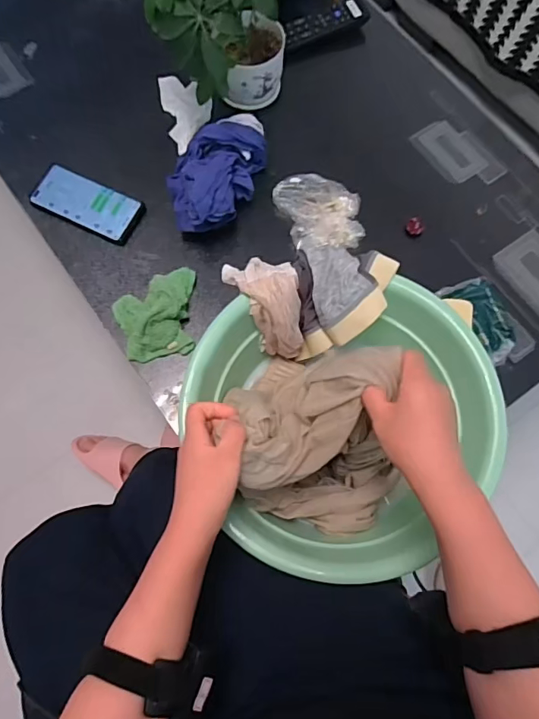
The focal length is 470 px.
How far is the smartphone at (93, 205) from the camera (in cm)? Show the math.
Edge pixels: (40, 180), (136, 225)
True size parallel to the image plane ≈ 15.9 cm
Apparent size = √((136 − 40)² + (225 − 180)²) = 106 px
Distance from the camera = focal length × true size / apparent size = 470 × 15.9 / 106 = 70.5 cm
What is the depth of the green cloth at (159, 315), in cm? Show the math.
Edge pixels: (155, 275), (155, 359)
True size parallel to the image plane ≈ 11.7 cm
Apparent size = 359 − 275 = 84 px
Distance from the camera = focal length × true size / apparent size = 470 × 11.7 / 84 = 65.5 cm
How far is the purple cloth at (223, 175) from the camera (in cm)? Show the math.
Edge pixels: (218, 119), (218, 230)
True size parallel to the image plane ≈ 16.1 cm
Apparent size = 230 − 119 = 111 px
Distance from the camera = focal length × true size / apparent size = 470 × 16.1 / 111 = 68.2 cm
